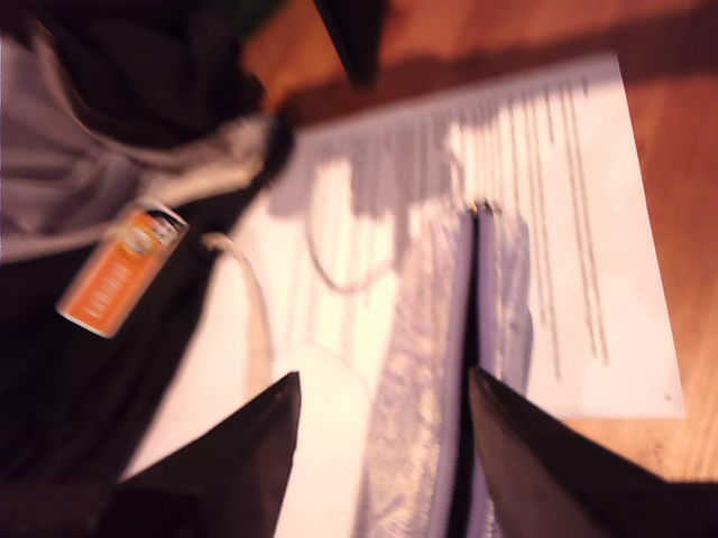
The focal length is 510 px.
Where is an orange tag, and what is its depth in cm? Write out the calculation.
Position in the image: (121, 269)
Endpoints: (81, 326), (165, 206)
Apparent size = √((165 − 81)² + (326 − 206)²) = 146 px
Real size ≈ 10.2 cm
Distance = focal length × real size / apparent size = 510 × 10.2 / 146 = 35.6 cm
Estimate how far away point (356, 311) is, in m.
0.298
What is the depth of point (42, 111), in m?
0.347
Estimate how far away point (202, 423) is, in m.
0.304
